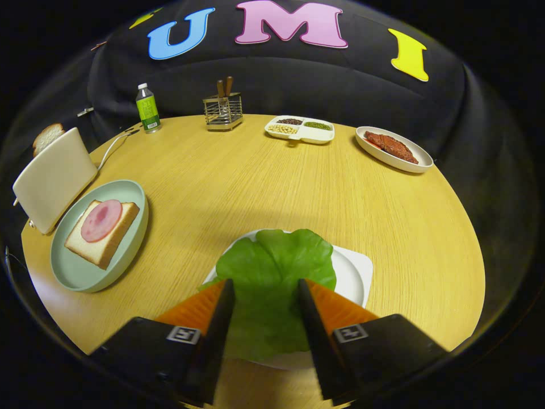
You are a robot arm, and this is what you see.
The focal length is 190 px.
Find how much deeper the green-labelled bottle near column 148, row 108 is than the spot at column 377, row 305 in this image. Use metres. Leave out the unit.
0.281
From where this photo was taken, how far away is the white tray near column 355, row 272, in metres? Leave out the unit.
0.154
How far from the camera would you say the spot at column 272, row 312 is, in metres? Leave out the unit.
0.119
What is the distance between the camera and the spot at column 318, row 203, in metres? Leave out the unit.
0.246
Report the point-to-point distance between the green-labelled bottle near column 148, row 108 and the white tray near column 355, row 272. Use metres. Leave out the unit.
0.685
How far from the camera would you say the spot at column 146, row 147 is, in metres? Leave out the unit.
0.410
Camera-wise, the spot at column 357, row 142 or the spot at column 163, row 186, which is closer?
spot at column 163, row 186
